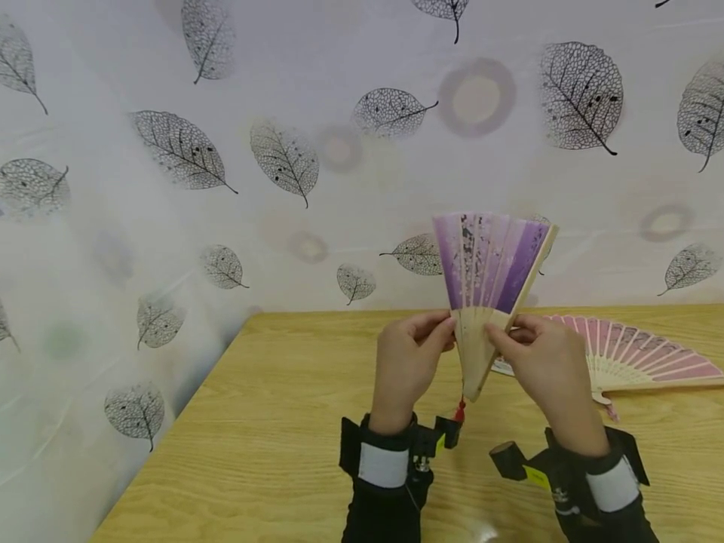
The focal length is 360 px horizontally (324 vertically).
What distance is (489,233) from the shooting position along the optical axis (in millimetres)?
347

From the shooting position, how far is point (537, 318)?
0.32 metres

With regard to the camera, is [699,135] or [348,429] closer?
[348,429]

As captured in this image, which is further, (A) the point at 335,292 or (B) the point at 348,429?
(A) the point at 335,292

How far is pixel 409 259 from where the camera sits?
2.117 ft

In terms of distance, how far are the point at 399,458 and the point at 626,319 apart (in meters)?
0.54

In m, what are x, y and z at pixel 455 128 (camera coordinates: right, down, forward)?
(0.131, -0.222, 0.490)

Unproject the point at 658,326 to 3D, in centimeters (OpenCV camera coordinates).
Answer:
(50.4, 10.4, 57.4)

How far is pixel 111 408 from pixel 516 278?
55.2 cm

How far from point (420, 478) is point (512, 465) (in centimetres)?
8.1

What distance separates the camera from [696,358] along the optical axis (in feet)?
1.65

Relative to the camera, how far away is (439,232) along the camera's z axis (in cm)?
33.2

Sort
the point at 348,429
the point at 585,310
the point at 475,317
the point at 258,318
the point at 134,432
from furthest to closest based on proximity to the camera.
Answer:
the point at 258,318
the point at 585,310
the point at 134,432
the point at 475,317
the point at 348,429

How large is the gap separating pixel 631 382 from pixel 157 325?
0.74 meters

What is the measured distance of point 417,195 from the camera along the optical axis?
56.7cm

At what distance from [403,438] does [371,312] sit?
0.46 meters

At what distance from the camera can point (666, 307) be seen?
0.61 m

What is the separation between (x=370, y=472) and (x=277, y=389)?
0.35 meters

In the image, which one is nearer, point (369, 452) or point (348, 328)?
point (369, 452)

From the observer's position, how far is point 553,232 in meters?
0.33

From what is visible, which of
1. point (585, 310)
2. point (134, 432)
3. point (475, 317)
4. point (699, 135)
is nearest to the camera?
point (475, 317)

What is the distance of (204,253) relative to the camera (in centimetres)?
68.1

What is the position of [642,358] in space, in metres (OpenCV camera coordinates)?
(0.427, 0.147, 0.515)
